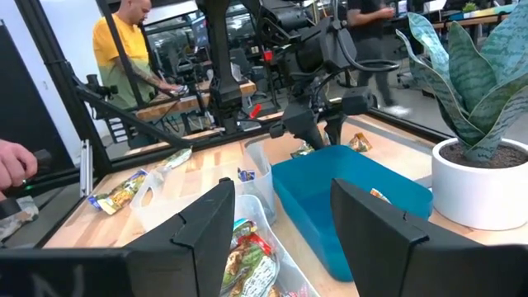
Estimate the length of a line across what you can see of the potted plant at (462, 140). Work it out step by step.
Physical size ≈ 21.0 cm
Endpoints: (462, 27), (462, 223)
Size in pixels = 223 - 27 = 196 px
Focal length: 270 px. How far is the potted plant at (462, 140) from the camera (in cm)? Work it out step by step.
Distance from the camera = focal length · physical size / size in pixels = 270 · 21.0 / 196 = 28.9 cm
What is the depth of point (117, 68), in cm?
184.2
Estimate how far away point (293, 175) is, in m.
0.414
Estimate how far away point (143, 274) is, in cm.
3.6
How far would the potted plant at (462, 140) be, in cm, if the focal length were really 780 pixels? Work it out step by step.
Distance from the camera = focal length · physical size / size in pixels = 780 · 21.0 / 196 = 83.6 cm
